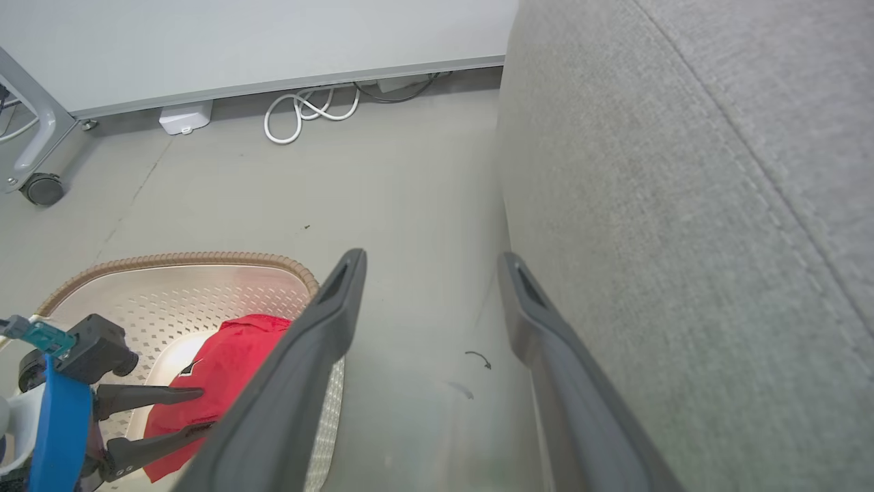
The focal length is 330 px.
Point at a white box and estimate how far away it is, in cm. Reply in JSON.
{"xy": [186, 117], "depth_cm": 67.4}
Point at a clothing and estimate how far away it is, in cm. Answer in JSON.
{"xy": [226, 355], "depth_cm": 30.5}
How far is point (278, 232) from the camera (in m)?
0.520
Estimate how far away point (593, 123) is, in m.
0.162
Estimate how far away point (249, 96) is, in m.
0.743
